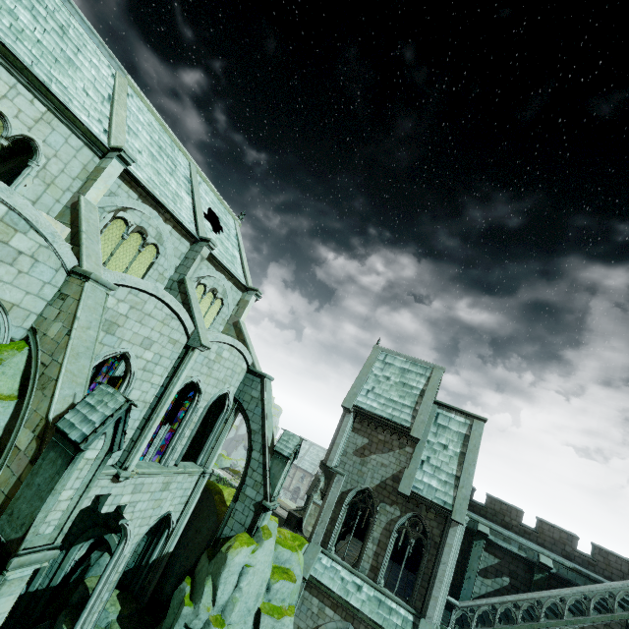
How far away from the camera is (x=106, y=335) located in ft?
38.1

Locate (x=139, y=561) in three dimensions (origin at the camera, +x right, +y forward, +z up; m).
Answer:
(-9.61, 17.23, -13.55)

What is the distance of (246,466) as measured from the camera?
17516mm

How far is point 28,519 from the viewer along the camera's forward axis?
6.46 meters

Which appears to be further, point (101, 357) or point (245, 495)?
point (245, 495)

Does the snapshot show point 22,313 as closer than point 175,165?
Yes

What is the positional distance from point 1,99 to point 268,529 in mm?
20423

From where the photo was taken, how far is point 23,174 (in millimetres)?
10930

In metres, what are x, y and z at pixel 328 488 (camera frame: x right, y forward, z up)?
(0.93, 20.59, -11.42)

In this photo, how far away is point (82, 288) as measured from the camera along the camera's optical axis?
30.9ft

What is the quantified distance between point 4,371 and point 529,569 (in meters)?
26.9

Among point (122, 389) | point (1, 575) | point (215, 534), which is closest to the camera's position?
point (1, 575)

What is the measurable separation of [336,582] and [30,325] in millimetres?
19786

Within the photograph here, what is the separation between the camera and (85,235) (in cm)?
1073

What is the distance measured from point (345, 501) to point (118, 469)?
13.4 m

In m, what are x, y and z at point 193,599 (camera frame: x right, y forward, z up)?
(-5.44, 14.09, -12.75)

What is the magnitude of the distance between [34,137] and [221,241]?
37.7 ft

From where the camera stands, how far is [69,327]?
29.0 ft

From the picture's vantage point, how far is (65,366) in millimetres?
8211

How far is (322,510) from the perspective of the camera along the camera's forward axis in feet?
65.6

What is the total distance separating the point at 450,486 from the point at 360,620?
8.64m

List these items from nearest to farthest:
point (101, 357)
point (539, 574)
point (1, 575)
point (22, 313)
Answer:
point (1, 575) → point (22, 313) → point (101, 357) → point (539, 574)

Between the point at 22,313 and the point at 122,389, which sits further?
the point at 122,389
